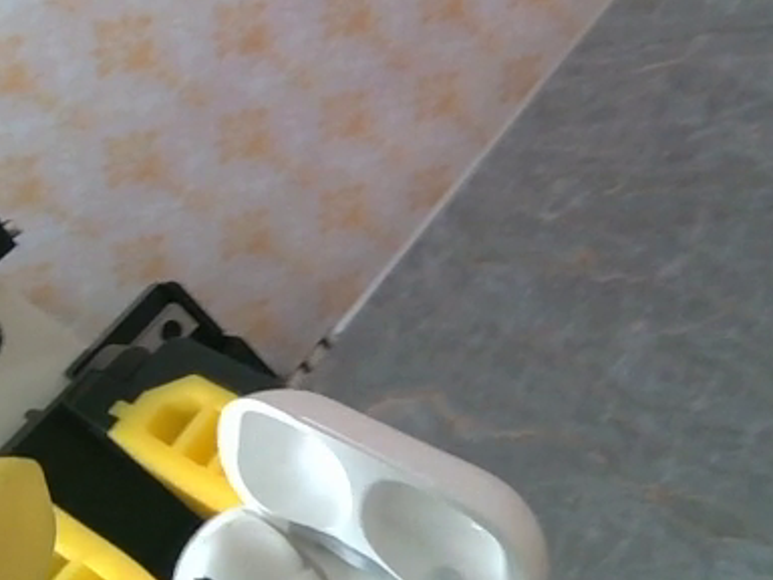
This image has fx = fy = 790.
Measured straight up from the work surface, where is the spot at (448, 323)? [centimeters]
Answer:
0.0 centimeters.
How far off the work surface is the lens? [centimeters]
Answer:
40.6 centimeters.
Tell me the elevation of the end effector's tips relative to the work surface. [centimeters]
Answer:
33.5 centimeters.
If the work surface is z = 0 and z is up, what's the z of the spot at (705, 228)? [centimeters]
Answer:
0.0 centimeters.
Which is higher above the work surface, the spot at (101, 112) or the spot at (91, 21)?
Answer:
The spot at (91, 21).
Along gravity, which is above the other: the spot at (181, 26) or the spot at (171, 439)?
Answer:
The spot at (171, 439).
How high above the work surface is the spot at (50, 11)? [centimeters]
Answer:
33.9 centimeters.
